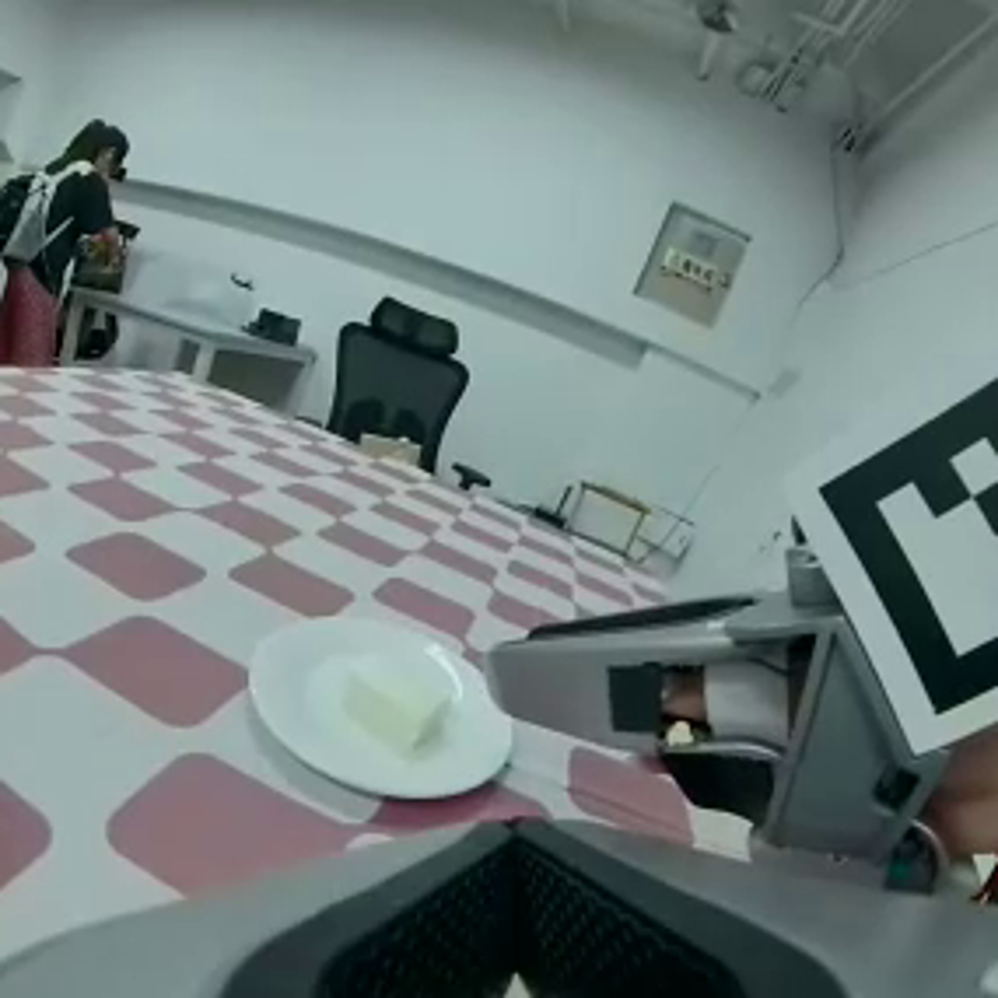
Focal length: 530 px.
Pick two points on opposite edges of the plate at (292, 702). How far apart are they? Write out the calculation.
Actual span ≈ 15.4 cm
Opposite edges: (260, 647), (504, 769)
Span in the image = √((504 − 260)² + (769 − 647)²) = 273 px
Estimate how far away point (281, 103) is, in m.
2.39
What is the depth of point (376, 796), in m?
0.24
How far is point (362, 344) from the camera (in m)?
1.85
